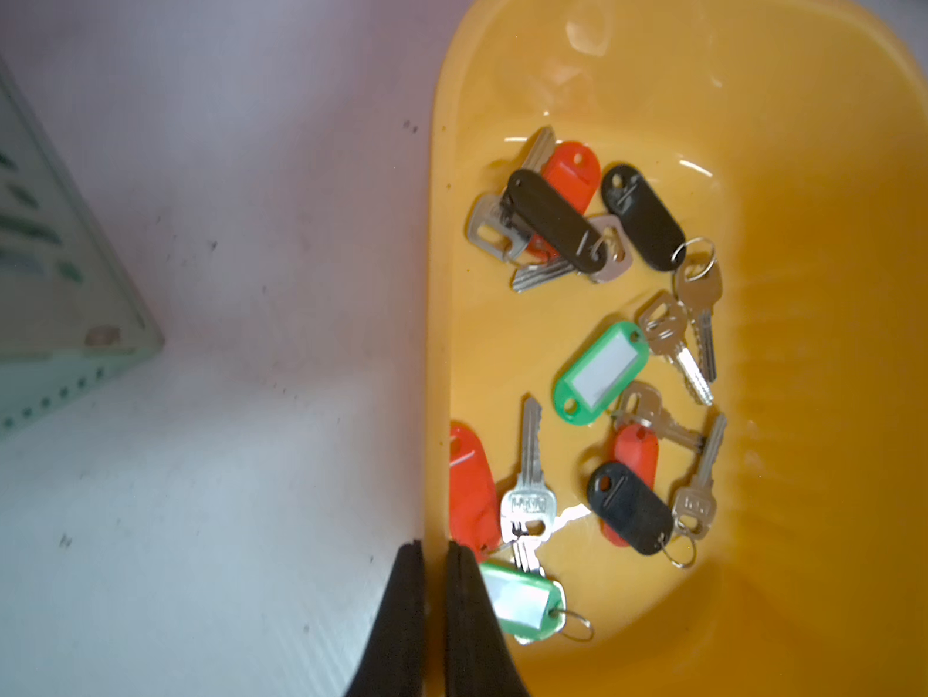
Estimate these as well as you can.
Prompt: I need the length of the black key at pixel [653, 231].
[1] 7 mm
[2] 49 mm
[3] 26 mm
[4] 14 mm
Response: [2] 49 mm

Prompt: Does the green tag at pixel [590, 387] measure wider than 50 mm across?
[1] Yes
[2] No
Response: [2] No

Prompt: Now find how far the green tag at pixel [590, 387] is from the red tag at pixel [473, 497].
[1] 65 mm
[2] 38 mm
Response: [1] 65 mm

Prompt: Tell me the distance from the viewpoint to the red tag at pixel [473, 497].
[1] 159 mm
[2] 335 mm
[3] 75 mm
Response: [1] 159 mm

